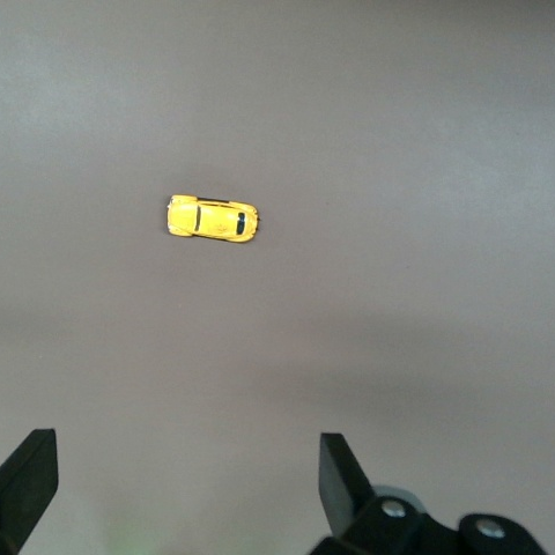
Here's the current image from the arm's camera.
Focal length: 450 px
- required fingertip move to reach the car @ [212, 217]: 0.1 inches to the right, then 3.5 inches up, then 14.4 inches forward.
